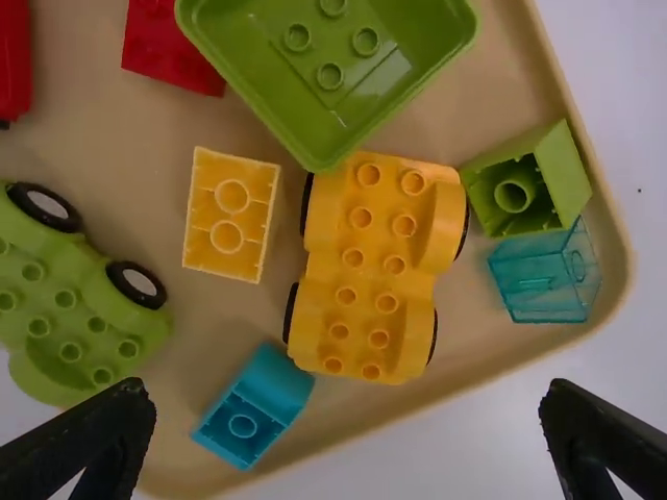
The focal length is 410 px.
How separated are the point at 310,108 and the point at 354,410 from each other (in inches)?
5.84

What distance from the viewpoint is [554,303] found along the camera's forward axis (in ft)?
0.538

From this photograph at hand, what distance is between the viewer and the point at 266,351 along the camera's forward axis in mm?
191

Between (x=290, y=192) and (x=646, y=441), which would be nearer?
(x=646, y=441)

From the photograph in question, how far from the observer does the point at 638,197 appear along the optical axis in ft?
0.559

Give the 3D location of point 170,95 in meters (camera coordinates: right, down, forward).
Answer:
(-0.071, -0.065, 0.166)

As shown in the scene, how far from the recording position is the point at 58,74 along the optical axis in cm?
16.6

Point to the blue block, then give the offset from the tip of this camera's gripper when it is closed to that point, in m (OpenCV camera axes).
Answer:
[250, 407], offset (-0.043, 0.036, 0.091)

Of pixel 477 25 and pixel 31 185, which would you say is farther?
pixel 31 185

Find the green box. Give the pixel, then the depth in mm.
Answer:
(322,105), 146 mm

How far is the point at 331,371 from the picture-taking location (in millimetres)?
175

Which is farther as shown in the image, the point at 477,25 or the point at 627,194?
the point at 627,194

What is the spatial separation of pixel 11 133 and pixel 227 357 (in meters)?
0.138

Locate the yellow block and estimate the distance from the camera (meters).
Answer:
(228, 214), 0.159 meters

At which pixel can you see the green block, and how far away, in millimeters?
(527, 188), 146 millimeters

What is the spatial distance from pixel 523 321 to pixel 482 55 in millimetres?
109

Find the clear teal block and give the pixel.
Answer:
(548,275)

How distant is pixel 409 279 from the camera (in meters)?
0.163

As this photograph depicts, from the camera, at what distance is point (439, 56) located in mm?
128

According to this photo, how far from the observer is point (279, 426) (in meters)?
0.187

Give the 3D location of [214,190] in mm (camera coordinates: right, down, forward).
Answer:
(-49, -25, 157)

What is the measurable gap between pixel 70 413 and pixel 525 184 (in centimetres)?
14.7
